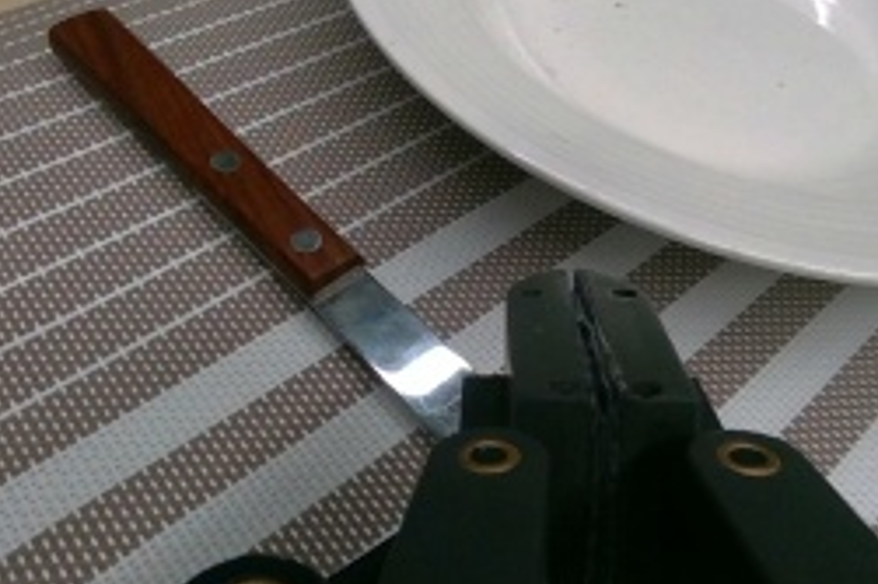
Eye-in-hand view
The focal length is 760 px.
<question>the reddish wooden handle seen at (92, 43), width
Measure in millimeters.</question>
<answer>13mm</answer>
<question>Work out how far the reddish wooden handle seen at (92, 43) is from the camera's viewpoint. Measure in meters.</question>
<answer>0.177m</answer>
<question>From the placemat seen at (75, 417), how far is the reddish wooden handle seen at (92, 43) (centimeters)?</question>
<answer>9.5cm</answer>
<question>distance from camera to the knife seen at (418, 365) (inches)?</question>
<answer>5.6in</answer>
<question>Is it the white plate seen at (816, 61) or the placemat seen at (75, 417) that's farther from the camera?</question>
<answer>the white plate</answer>
